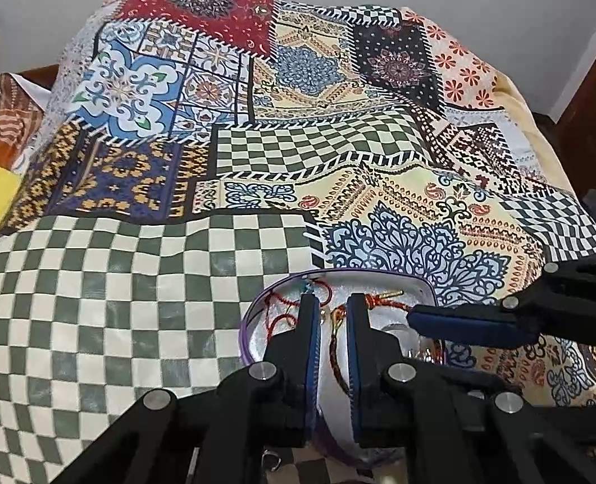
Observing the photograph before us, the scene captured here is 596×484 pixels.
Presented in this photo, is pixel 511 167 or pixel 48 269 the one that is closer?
pixel 48 269

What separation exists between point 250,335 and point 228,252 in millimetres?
55

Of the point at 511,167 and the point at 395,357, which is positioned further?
the point at 511,167

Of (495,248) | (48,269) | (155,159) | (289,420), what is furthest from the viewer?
(155,159)

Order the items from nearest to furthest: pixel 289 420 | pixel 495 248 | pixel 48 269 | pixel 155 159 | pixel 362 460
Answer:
pixel 289 420 → pixel 362 460 → pixel 48 269 → pixel 495 248 → pixel 155 159

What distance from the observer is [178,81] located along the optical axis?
0.349 metres

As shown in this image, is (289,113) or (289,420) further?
(289,113)

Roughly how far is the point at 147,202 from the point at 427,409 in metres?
0.210

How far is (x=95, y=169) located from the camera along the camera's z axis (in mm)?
241

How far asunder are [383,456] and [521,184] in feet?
1.109

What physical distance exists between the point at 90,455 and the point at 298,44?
56.5 cm

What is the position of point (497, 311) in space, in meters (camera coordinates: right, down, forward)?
(0.081, 0.030, 0.123)

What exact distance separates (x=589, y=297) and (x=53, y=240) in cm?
27.5

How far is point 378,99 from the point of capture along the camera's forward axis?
396 millimetres

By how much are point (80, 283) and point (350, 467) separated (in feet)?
0.550

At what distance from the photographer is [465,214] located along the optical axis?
0.247 m

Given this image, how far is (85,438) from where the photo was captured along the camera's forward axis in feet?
0.393

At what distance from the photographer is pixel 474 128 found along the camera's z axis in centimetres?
47.8

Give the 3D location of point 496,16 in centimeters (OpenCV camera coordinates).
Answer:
(88.8, -103.7, 113.9)

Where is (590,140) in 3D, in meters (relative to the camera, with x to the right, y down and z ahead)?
(1.615, -0.544, 1.345)

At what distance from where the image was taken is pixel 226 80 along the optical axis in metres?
0.385

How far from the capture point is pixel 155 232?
198 millimetres

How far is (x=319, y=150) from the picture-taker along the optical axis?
11.71 inches
